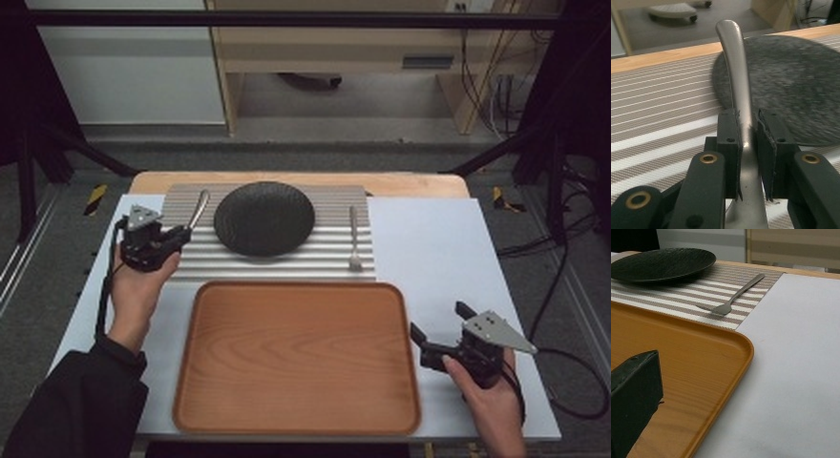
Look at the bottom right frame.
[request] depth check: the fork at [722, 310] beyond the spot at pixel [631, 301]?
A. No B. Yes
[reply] A
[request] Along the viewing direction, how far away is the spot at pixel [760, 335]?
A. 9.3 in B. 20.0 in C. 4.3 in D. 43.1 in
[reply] A
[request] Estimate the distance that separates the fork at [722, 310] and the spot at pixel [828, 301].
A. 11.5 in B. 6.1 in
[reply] B
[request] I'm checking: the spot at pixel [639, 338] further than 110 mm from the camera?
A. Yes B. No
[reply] A
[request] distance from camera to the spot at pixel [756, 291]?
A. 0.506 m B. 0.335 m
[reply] B
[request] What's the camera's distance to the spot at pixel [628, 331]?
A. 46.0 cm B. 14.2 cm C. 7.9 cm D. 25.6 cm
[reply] D
